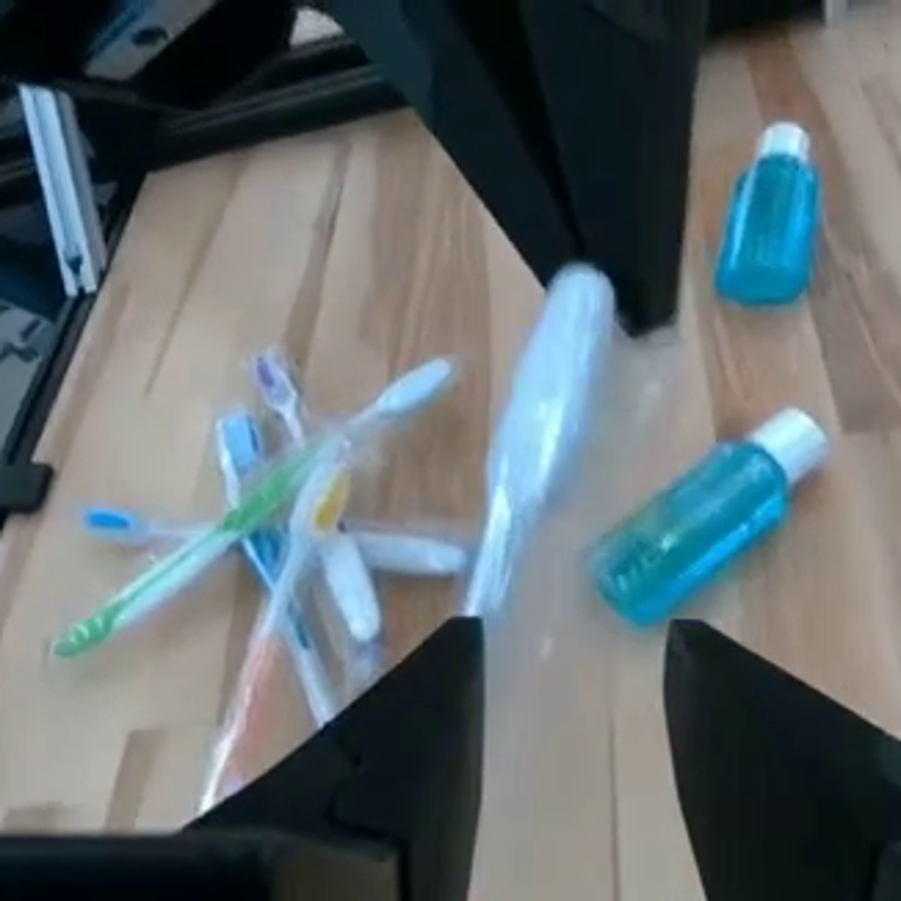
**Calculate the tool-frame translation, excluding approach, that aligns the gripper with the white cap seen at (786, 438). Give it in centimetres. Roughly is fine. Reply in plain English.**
In gripper coordinates, pointing the fingers straight at the white cap seen at (786, 438) calls for a shift of 9 centimetres right and 3 centimetres down.

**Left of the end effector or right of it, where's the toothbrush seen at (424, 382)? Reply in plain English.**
To bring the tool in line with the toothbrush seen at (424, 382), nudge it left.

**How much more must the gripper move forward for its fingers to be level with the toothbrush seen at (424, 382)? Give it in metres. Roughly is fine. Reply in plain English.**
The approach depth from the fingertips to the toothbrush seen at (424, 382) is about 0.25 metres.

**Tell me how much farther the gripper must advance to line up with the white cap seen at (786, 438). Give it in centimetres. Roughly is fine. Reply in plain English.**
The axial distance from the jaws to the white cap seen at (786, 438) is 19 centimetres.

